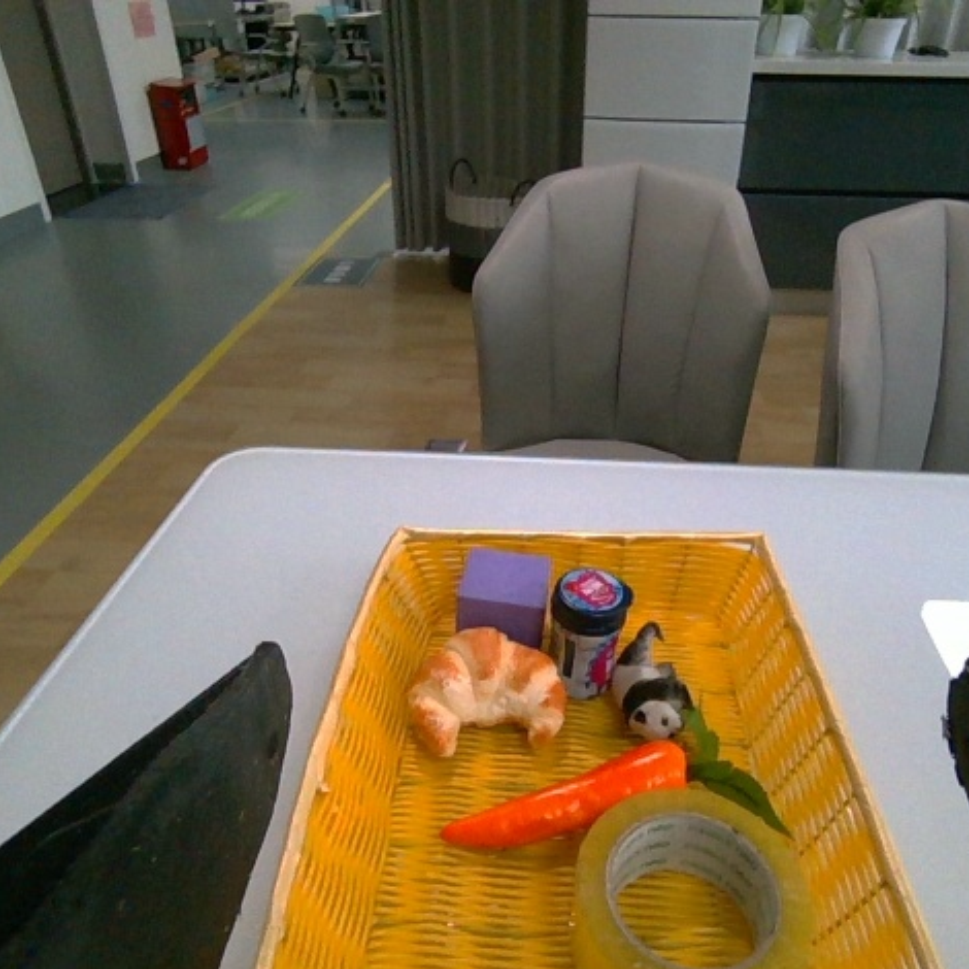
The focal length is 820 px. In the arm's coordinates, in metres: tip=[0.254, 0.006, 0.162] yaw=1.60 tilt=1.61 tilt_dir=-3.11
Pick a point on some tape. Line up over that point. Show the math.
Tape: pixel (695, 833)
Spot straight below the gripper: below the image
Error right in the image ≈ 0.078 m
Error up in the image ≈ 0.204 m
Image right, in the arm's axes = (cos(yaw), sin(yaw)) = (cos(1.60), sin(1.60)) = (-0.029, 1.000)
Image up, in the arm's axes = (-sin(yaw), cos(yaw)) = (-1.000, -0.029)
Move = error right × image right + error up × image up = 0.078 × (-0.029, 1.000) + 0.204 × (-1.000, -0.029) = (-0.206, 0.072) m
Goal = tip + move = (0.254, 0.006) + (-0.206, 0.072) = (0.048, 0.078) m
Distance to move = √((-0.206)² + 0.072²) = 0.218 m
Already lined up (within 0.02 m)? 0.218 ≥ 0.02, so no
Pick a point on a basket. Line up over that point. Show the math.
Basket: pixel (380, 908)
Spot straight below the gripper: below the image
Error right in the image ≈ -0.078 m
Error up in the image ≈ 0.184 m
Image right, in the arm's axes = (cos(yaw), sin(yaw)) = (cos(1.60), sin(1.60)) = (-0.029, 1.000)
Image up, in the arm's axes = (-sin(yaw), cos(yaw)) = (-1.000, -0.029)
Move = error right × image right + error up × image up = -0.078 × (-0.029, 1.000) + 0.184 × (-1.000, -0.029) = (-0.182, -0.083) m
Goal = tip + move = (0.254, 0.006) + (-0.182, -0.083) = (0.072, -0.077) m
Distance to move = √((-0.182)² + (-0.083)²) = 0.200 m
Already lined up (within 0.02 m)? 0.200 ≥ 0.02, so no
